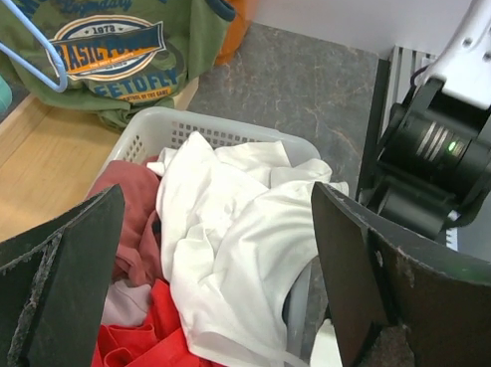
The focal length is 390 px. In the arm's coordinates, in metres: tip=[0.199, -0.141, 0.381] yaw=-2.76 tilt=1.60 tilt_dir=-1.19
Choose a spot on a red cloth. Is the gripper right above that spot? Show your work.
Red cloth: at (147, 353)
Spot straight below the gripper: (214, 358)
Error right in the picture ≈ -0.054 m
Error up in the picture ≈ -0.003 m
Picture right, in the arm's axes = (cos(yaw), sin(yaw)) = (cos(-2.76), sin(-2.76)) = (-0.928, -0.372)
Picture up, in the arm's axes = (-sin(yaw), cos(yaw)) = (0.372, -0.928)
Move = error right × picture right + error up × picture up = -0.054 × (-0.928, -0.372) + (-0.003) × (0.372, -0.928) = (0.049, 0.023) m
New position = tip + move = (0.199, -0.141) + (0.049, 0.023) = (0.248, -0.118) m
Distance to move = √(0.049² + 0.023²) = 0.054 m
Lined up (within 0.02 m)? 0.054 ≥ 0.02, so no
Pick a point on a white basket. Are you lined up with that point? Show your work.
White basket: at (158, 128)
Spot straight below the gripper: (214, 358)
Error right in the picture ≈ -0.082 m
Error up in the picture ≈ 0.308 m
Picture right, in the arm's axes = (cos(yaw), sin(yaw)) = (cos(-2.76), sin(-2.76)) = (-0.928, -0.372)
Picture up, in the arm's axes = (-sin(yaw), cos(yaw)) = (0.372, -0.928)
Move = error right × picture right + error up × picture up = -0.082 × (-0.928, -0.372) + 0.308 × (0.372, -0.928) = (0.191, -0.255) m
New position = tip + move = (0.199, -0.141) + (0.191, -0.255) = (0.390, -0.396) m
Distance to move = √(0.191² + (-0.255)²) = 0.319 m
Lined up (within 0.02 m)? 0.319 ≥ 0.02, so no
